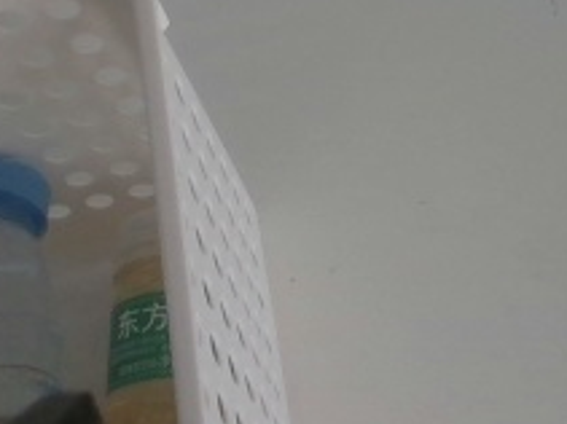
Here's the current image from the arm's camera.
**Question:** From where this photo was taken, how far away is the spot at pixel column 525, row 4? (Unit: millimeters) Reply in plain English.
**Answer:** It's 454 millimetres away.

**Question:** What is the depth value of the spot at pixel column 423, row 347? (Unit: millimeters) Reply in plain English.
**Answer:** Close to 406 millimetres.

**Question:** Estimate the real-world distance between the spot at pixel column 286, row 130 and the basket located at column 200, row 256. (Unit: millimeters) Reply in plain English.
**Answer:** It comes to 174 millimetres.

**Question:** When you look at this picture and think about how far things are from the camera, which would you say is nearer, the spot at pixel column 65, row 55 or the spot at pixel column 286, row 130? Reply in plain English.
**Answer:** Pretty sure it's the spot at pixel column 65, row 55.

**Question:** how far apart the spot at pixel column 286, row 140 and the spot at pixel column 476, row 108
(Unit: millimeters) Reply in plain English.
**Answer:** Best guess: 72 millimetres.

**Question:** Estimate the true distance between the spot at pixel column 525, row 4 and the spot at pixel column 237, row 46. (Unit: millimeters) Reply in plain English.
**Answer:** About 114 millimetres.

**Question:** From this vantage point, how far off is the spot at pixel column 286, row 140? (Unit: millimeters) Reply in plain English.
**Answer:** 457 millimetres from the camera.

